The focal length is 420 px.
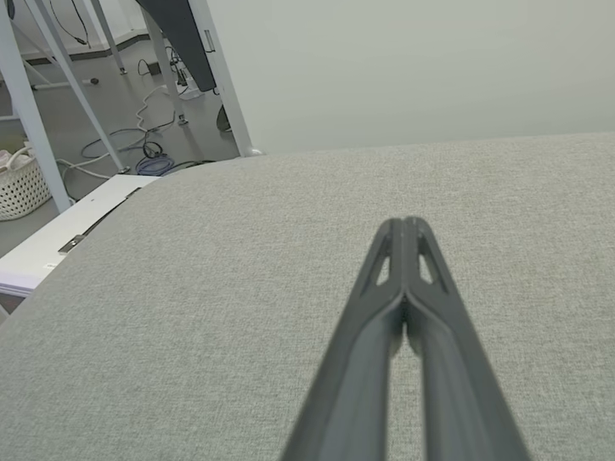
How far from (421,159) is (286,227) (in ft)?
0.542

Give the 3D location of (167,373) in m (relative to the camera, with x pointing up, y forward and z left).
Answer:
(-0.089, 0.285, 0.086)

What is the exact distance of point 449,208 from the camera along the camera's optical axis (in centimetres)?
33.6

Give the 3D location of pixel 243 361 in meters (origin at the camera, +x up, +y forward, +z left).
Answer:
(-0.081, 0.275, 0.038)

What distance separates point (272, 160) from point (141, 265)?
19.3 cm

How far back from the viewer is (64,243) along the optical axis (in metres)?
0.831

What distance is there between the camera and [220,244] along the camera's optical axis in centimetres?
37.6

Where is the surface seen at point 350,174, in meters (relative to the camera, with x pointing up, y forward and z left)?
(0.058, 0.422, -0.044)

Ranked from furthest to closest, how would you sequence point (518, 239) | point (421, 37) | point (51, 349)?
point (421, 37)
point (51, 349)
point (518, 239)

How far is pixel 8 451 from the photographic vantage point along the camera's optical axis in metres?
0.276

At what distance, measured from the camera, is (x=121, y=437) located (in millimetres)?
261

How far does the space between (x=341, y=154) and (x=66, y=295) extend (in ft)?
0.956

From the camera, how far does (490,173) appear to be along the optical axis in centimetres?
36.5

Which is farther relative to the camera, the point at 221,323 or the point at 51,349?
the point at 51,349

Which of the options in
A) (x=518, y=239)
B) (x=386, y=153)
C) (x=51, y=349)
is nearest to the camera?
(x=518, y=239)

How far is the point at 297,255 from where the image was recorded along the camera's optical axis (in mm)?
337

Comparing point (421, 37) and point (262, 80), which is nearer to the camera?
point (421, 37)

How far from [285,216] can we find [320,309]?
4.72 inches

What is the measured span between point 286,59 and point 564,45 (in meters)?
0.434

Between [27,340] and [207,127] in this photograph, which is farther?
[207,127]

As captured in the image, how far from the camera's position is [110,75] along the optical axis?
2.489 m

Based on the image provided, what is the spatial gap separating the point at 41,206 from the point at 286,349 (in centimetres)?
133.5

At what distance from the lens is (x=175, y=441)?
0.250m
